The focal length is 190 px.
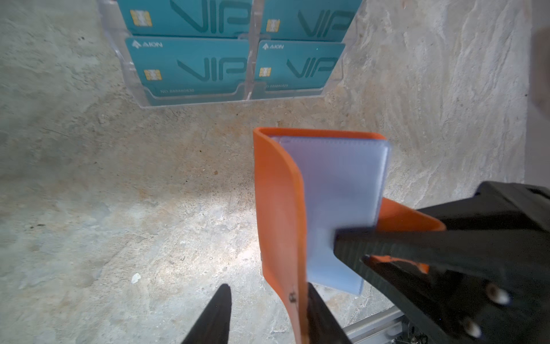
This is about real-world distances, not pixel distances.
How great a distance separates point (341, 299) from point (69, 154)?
333mm

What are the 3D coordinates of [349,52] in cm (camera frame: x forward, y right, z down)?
(24.0, 10.6, -15.3)

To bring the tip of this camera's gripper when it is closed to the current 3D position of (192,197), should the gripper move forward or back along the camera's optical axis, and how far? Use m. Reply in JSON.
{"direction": "forward", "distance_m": 0.098}

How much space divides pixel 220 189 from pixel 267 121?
0.09 metres

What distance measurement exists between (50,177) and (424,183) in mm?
449

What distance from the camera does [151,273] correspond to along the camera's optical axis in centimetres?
18.4

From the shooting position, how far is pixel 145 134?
0.576ft

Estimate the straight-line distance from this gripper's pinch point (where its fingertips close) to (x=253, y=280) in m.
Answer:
0.14

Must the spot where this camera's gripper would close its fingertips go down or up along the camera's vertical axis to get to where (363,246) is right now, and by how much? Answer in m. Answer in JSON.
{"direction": "up", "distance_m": 0.019}

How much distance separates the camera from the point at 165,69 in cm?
15.0

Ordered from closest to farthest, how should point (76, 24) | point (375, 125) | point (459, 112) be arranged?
point (76, 24) → point (375, 125) → point (459, 112)

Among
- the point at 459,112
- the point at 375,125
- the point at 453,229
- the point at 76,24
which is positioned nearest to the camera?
the point at 453,229

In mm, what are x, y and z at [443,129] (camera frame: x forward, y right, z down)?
(306, 285, -81)

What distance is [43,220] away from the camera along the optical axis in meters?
0.16

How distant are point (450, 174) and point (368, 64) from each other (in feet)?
0.75

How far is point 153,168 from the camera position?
17.9cm

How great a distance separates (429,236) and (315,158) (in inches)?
2.43

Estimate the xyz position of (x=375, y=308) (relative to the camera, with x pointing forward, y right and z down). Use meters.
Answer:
(0.283, 0.163, 0.173)

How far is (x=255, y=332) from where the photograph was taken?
22.3 cm

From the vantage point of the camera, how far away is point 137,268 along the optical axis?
18.0 centimetres

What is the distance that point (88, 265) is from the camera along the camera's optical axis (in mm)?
168

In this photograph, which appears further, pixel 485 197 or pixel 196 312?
pixel 196 312

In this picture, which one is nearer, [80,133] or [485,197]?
[485,197]

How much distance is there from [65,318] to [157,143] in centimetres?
16.2

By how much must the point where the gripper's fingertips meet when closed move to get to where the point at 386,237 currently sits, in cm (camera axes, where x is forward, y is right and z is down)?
(0.4, 6.3, -2.5)

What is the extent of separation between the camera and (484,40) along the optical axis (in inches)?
12.77

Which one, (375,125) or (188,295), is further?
(375,125)
